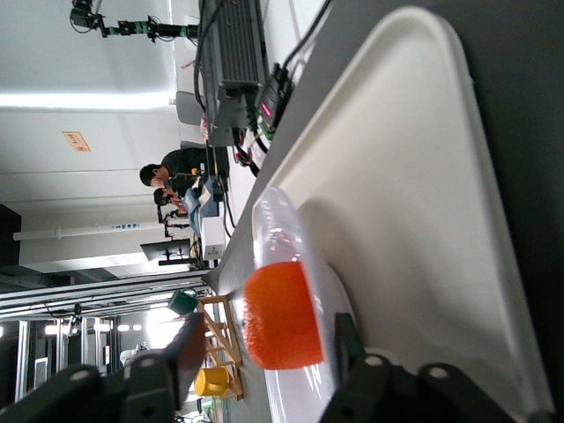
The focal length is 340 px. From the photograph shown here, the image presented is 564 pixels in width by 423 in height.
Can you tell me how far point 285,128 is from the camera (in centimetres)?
33.9

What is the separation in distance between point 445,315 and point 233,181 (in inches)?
28.33

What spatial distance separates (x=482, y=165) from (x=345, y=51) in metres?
0.129

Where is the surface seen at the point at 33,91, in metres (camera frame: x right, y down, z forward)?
(-2.197, -1.063, 2.949)

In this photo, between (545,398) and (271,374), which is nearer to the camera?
(545,398)

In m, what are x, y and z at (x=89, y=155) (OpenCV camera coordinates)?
(-2.226, -0.654, 3.860)

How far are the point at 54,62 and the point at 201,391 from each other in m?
3.034

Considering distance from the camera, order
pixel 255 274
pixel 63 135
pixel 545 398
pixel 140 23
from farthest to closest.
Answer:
1. pixel 63 135
2. pixel 140 23
3. pixel 255 274
4. pixel 545 398

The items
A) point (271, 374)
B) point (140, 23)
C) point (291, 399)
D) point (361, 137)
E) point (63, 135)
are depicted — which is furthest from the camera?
point (63, 135)

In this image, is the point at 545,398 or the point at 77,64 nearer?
the point at 545,398

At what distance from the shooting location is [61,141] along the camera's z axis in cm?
355.0

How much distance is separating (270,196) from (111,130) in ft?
12.539

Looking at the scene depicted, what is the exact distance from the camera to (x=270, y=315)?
204 mm

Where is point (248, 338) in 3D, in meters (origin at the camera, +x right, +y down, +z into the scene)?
(-0.022, 0.078, 0.211)

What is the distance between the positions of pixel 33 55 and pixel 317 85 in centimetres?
333.7

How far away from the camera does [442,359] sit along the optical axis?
0.450ft

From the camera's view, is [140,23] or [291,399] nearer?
[291,399]

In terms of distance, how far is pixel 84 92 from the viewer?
3.058 m

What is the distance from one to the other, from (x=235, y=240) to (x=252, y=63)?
0.417 m

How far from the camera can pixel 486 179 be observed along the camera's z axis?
105 millimetres

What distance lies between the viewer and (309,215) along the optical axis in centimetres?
27.5

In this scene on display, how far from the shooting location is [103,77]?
2.964 meters

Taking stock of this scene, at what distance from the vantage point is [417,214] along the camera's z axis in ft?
0.482
